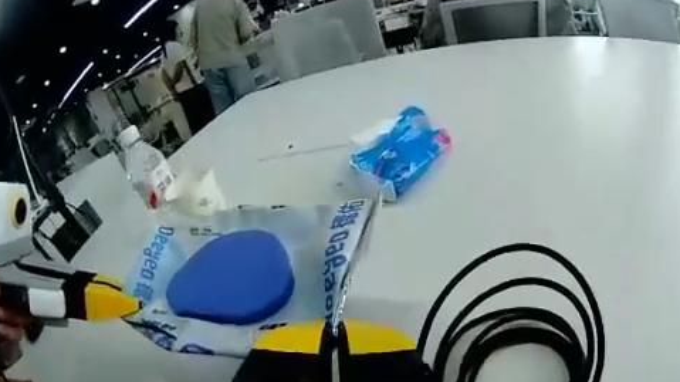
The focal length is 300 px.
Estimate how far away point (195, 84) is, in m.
3.04
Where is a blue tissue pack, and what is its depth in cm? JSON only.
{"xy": [395, 161], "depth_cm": 34.1}
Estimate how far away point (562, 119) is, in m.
0.34
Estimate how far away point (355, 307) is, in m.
0.23
